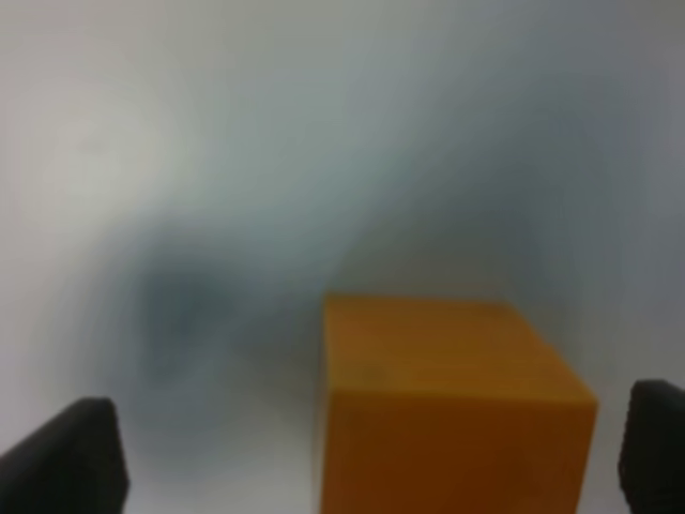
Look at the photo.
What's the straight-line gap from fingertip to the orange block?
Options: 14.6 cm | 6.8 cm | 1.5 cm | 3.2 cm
3.2 cm
